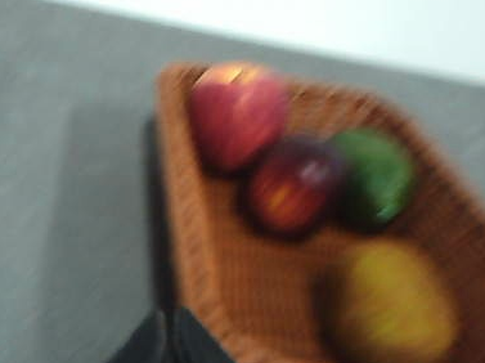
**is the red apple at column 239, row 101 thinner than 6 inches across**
yes

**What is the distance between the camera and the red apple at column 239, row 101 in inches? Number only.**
14.9

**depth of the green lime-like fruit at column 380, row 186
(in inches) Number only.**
14.4

